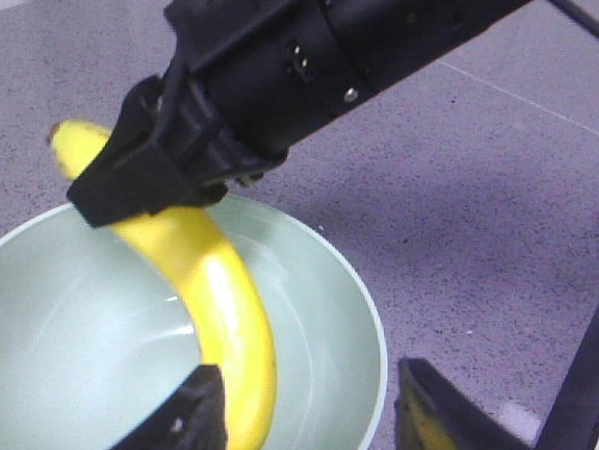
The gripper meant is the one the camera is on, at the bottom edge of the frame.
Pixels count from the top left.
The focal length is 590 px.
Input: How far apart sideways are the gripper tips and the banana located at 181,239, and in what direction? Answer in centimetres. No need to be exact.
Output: Left 6 centimetres
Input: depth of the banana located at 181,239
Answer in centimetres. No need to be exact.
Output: 28 centimetres
